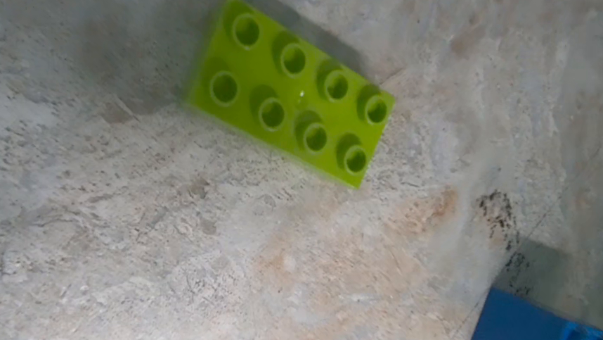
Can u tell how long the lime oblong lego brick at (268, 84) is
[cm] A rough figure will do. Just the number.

6

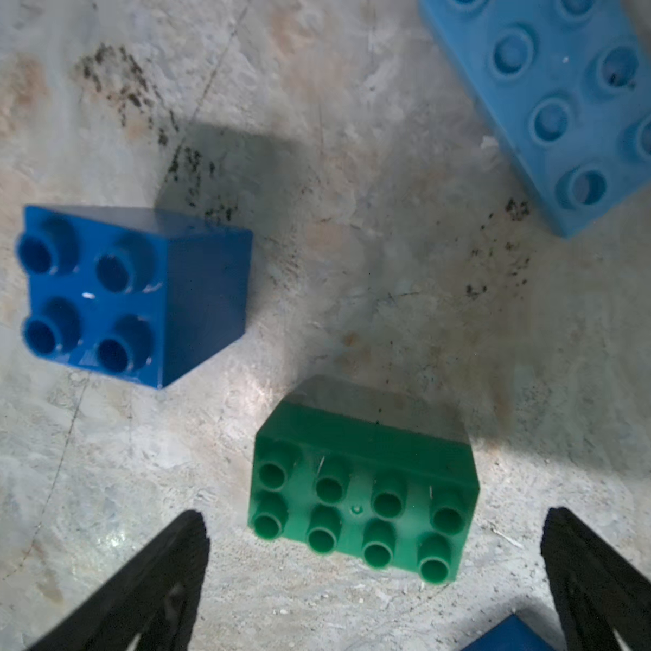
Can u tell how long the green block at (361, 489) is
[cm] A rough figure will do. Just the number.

6

